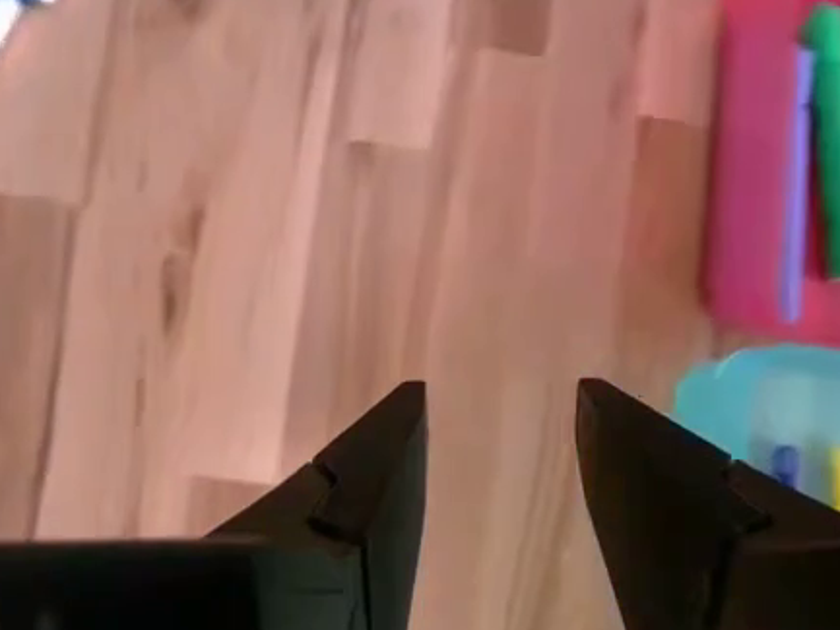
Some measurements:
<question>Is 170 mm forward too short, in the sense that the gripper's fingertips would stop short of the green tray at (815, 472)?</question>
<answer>No.</answer>
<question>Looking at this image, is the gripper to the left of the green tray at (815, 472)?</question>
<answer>Yes.</answer>
